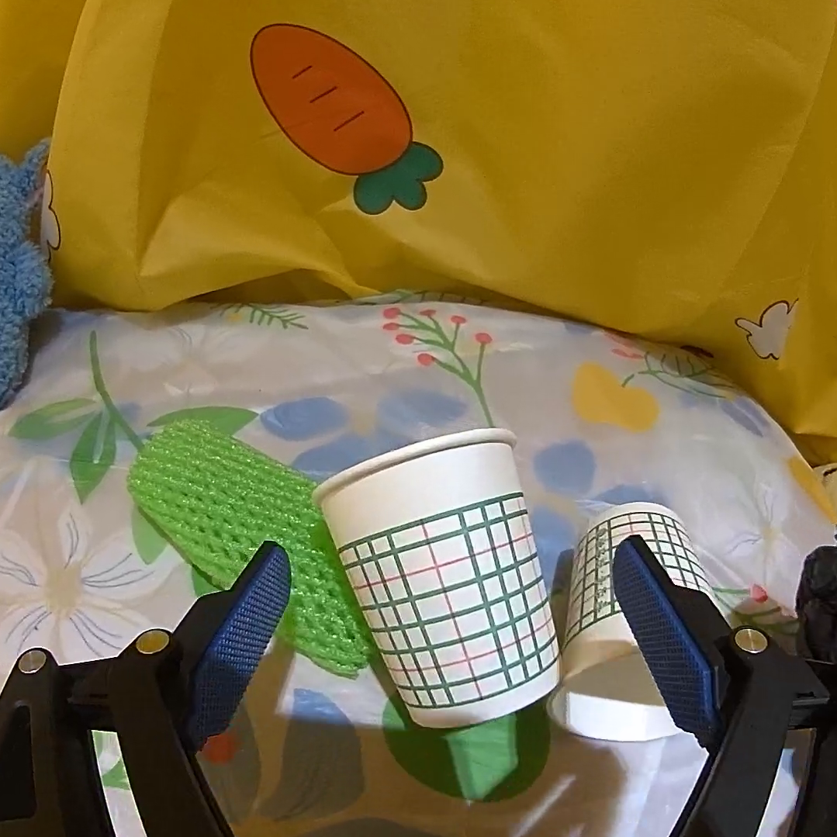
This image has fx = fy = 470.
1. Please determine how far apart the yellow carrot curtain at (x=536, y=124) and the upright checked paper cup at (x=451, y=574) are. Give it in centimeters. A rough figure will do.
Approx. 26 cm.
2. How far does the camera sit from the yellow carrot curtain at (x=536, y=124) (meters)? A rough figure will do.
Approx. 0.25 m.
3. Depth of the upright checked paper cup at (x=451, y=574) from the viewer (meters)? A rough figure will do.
Approx. 0.11 m.
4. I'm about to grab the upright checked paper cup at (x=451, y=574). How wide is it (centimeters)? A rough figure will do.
Approx. 5 cm.
